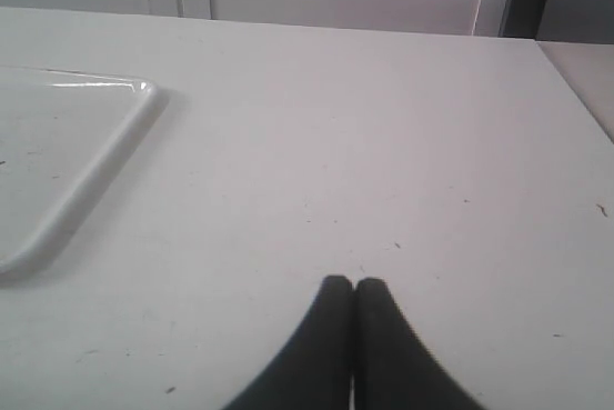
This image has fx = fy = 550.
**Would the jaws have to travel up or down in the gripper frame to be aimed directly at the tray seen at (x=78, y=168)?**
down

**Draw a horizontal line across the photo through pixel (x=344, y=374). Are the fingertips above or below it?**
above

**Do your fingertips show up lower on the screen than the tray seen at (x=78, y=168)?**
yes

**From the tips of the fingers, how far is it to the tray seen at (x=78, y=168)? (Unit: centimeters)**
~37.3 cm

